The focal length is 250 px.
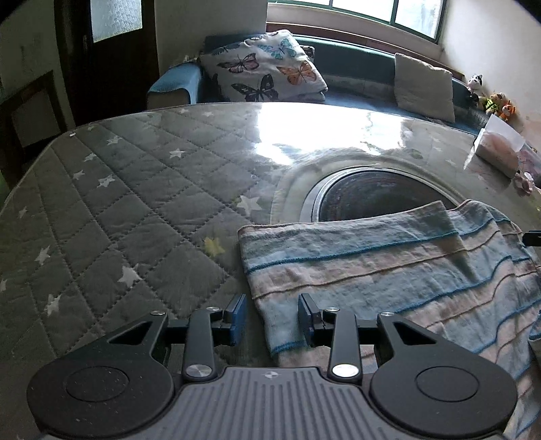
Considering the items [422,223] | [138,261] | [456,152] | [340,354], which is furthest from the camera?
[456,152]

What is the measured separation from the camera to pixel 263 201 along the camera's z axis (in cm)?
25.3

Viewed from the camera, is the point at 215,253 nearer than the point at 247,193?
Yes

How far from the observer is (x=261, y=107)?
422mm

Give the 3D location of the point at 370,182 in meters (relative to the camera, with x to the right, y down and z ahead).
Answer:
(0.118, -0.065, 0.295)

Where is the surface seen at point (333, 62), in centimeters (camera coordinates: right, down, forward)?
(40.7, -121.4, 144.4)

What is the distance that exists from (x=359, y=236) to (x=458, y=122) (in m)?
2.235

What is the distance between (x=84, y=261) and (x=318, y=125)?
1.251ft

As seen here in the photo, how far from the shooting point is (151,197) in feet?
0.826

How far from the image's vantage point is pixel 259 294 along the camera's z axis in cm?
17.8

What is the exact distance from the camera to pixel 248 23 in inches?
51.12

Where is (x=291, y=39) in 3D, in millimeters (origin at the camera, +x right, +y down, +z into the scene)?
(101, -1216, 1221)

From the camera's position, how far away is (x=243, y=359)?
155mm

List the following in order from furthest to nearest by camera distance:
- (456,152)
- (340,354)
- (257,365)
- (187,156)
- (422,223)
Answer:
(456,152)
(187,156)
(422,223)
(257,365)
(340,354)

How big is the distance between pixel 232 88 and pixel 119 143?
1.056m

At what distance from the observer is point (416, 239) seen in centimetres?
23.5

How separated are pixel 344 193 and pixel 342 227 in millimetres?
56

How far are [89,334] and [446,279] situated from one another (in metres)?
0.324

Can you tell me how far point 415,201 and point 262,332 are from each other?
24.3 centimetres

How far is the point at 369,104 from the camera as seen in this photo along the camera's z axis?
1.470 metres

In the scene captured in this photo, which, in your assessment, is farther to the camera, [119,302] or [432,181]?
[432,181]

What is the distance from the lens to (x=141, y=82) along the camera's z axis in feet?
5.121

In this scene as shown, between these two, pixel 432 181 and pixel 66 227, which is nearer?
pixel 66 227
